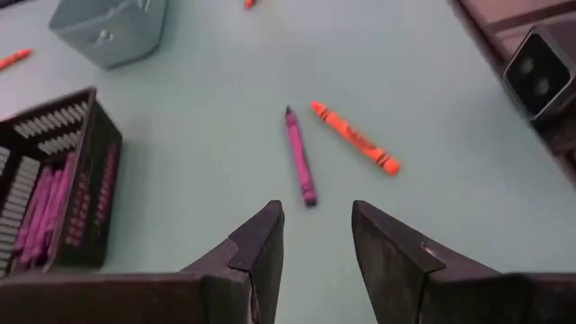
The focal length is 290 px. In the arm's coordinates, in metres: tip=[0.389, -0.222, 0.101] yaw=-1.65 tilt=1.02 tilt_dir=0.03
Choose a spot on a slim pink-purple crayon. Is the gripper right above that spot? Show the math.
Slim pink-purple crayon: at (302, 169)
Where the gripper would land: (335, 287)
Gap right in the picture ≈ -0.015 m
Gap up in the picture ≈ 0.080 m
Picture right, in the arm's axes = (cos(yaw), sin(yaw)) = (cos(-1.65), sin(-1.65)) = (-0.079, -0.997)
Picture up, in the arm's axes = (-sin(yaw), cos(yaw)) = (0.997, -0.079)
Move = gap right · picture right + gap up · picture up = -0.015 · (-0.079, -0.997) + 0.080 · (0.997, -0.079) = (0.081, 0.009) m
New position = tip + move = (0.389, -0.222) + (0.081, 0.009) = (0.470, -0.213) m
Length of the move = √(0.081² + 0.009²) = 0.081 m
Lined up (within 0.02 m)? 0.081 ≥ 0.02, so no
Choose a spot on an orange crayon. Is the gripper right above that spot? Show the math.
Orange crayon: at (376, 154)
Where the gripper would land: (335, 287)
Gap right in the picture ≈ 0.040 m
Gap up in the picture ≈ 0.083 m
Picture right, in the arm's axes = (cos(yaw), sin(yaw)) = (cos(-1.65), sin(-1.65)) = (-0.079, -0.997)
Picture up, in the arm's axes = (-sin(yaw), cos(yaw)) = (0.997, -0.079)
Move = gap right · picture right + gap up · picture up = 0.040 · (-0.079, -0.997) + 0.083 · (0.997, -0.079) = (0.080, -0.046) m
New position = tip + move = (0.389, -0.222) + (0.080, -0.046) = (0.469, -0.268) m
Length of the move = √(0.080² + (-0.046)²) = 0.092 m
Lined up (within 0.02 m)? 0.092 ≥ 0.02, so no
